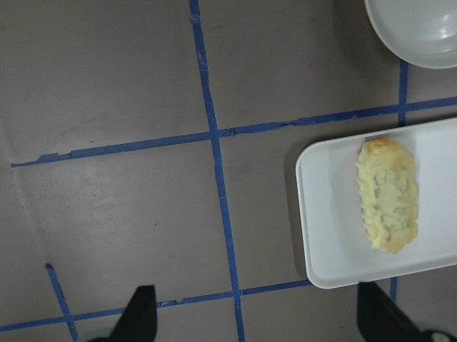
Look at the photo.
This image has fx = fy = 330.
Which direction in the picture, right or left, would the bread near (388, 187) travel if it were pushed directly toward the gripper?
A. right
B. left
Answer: B
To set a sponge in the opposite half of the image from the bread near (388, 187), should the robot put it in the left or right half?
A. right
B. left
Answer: B
